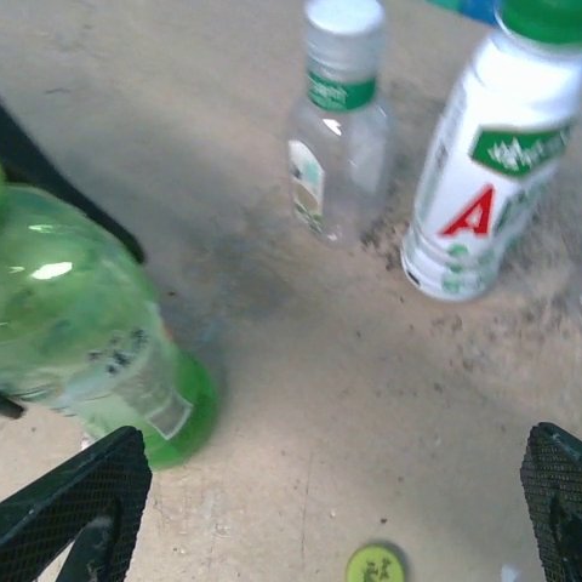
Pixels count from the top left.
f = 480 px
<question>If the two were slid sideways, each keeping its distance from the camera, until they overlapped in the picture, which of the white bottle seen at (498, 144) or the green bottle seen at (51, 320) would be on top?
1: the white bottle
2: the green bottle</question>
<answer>2</answer>
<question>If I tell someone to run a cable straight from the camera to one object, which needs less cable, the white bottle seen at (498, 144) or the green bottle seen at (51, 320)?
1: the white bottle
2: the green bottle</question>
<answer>2</answer>
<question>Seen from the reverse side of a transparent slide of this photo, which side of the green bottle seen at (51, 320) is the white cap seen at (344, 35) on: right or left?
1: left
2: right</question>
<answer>1</answer>
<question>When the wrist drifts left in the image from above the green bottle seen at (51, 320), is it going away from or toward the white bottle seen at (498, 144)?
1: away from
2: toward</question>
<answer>1</answer>
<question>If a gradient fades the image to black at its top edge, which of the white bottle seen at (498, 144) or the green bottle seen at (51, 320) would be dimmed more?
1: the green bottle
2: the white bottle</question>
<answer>2</answer>
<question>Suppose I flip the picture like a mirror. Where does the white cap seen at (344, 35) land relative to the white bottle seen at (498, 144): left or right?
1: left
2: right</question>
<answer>2</answer>
